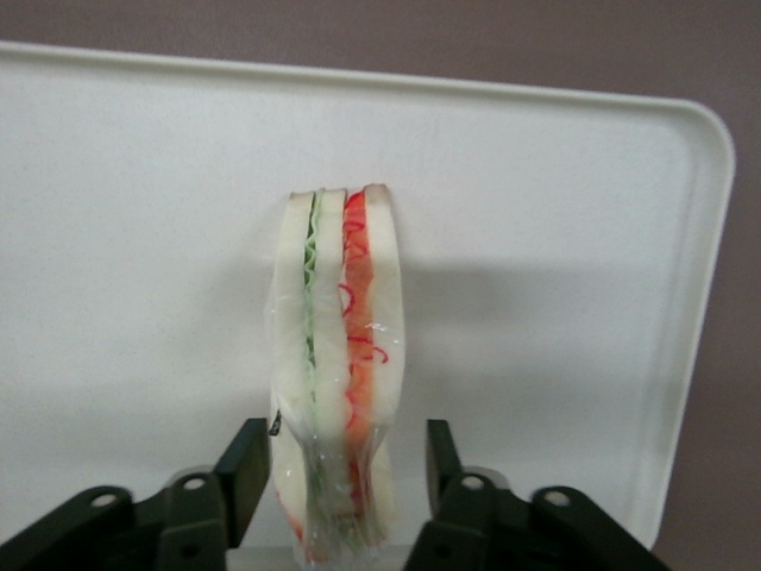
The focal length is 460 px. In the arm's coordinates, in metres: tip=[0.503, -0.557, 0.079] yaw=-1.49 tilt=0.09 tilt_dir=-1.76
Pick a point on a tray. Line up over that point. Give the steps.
Tray: pixel (561, 213)
Spot straight below the gripper: (349, 439)
Error right in the picture ≈ 0.110 m
Error up in the picture ≈ 0.075 m
Picture right, in the arm's axes = (cos(yaw), sin(yaw)) = (cos(-1.49), sin(-1.49)) = (0.081, -0.997)
Picture up, in the arm's axes = (-sin(yaw), cos(yaw)) = (0.997, 0.081)
Move = error right × picture right + error up × picture up = 0.110 × (0.081, -0.997) + 0.075 × (0.997, 0.081) = (0.084, -0.104) m
Goal = tip + move = (0.503, -0.557) + (0.084, -0.104) = (0.587, -0.661) m
Distance to move = √(0.084² + (-0.104)²) = 0.134 m
Lined up before the move (within 0.02 m)? 0.134 ≥ 0.02, so no
